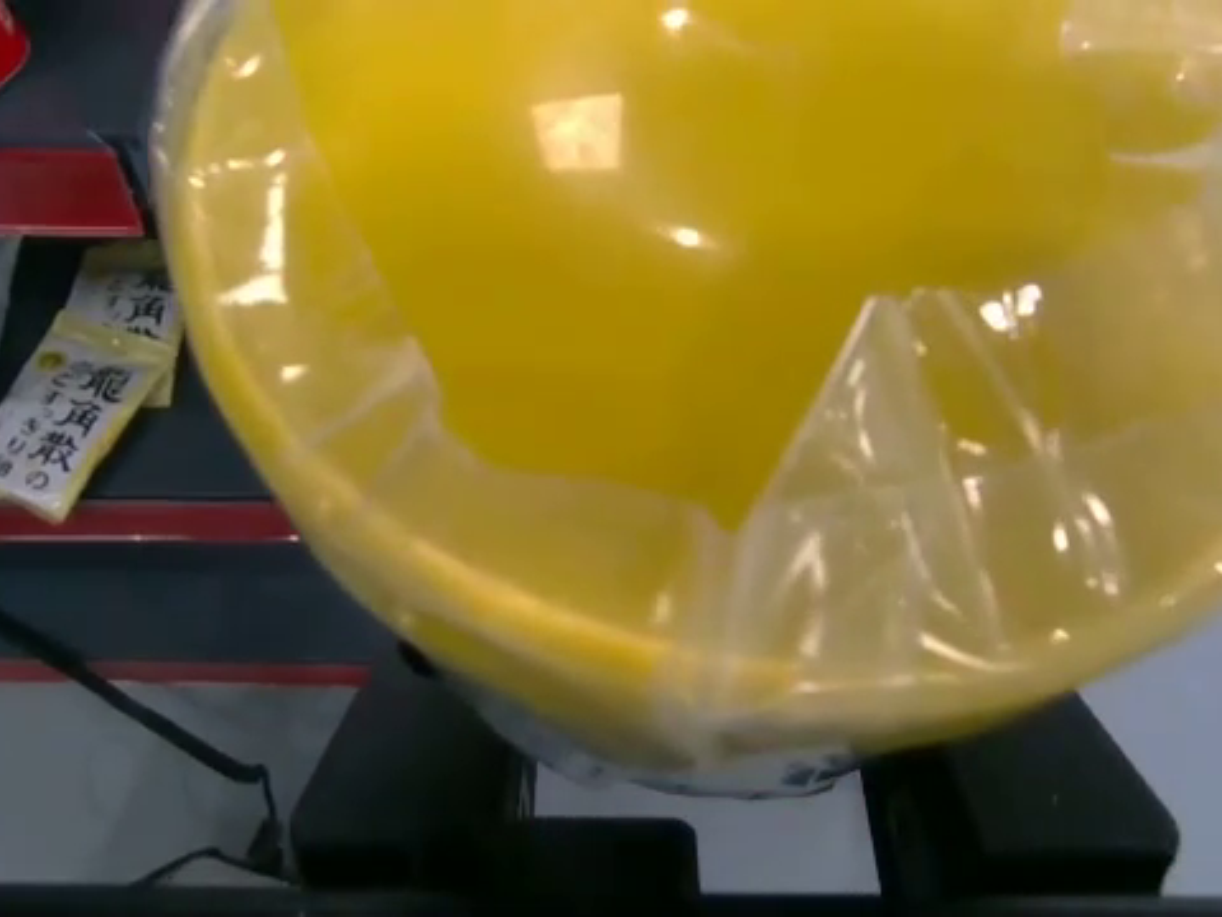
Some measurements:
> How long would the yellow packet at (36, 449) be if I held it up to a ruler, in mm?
183 mm
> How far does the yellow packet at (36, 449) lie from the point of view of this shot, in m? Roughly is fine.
0.76 m
